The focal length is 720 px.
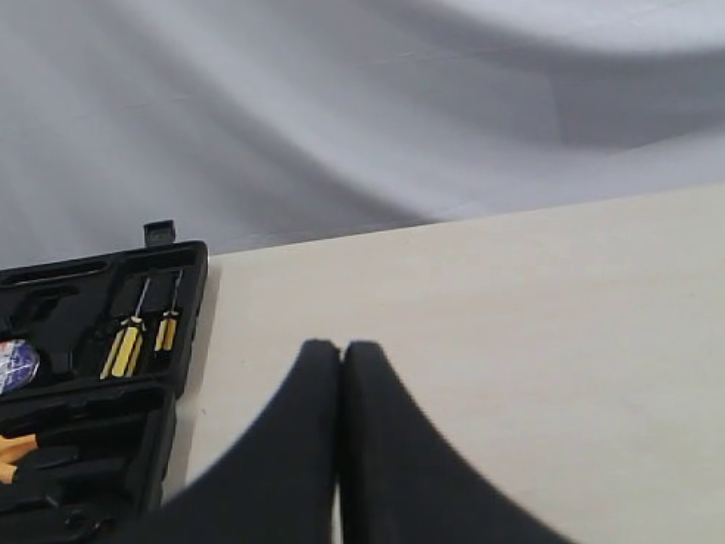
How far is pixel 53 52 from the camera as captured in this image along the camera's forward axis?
0.97 meters

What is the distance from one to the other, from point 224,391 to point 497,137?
640mm

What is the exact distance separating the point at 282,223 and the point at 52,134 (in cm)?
35.9

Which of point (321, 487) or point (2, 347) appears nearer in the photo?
point (321, 487)

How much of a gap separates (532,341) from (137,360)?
0.28m

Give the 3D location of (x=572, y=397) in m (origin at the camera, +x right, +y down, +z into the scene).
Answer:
(0.129, 0.076, 0.467)

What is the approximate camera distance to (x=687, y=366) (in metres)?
0.48

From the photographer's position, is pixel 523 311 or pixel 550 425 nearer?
pixel 550 425

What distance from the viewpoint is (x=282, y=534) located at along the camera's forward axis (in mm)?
64

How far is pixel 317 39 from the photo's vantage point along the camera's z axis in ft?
3.12

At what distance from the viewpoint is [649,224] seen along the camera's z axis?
0.66 meters

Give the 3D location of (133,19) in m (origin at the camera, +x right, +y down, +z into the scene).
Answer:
(-0.308, -0.339, 0.944)

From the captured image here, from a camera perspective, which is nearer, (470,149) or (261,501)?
(261,501)

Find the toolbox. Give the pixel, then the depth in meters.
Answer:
[180, 376], 0.506 meters

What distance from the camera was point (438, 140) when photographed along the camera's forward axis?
102.1 centimetres

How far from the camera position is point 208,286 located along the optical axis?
2.144 ft

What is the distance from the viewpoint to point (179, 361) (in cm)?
51.2

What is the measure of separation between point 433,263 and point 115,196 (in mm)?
629
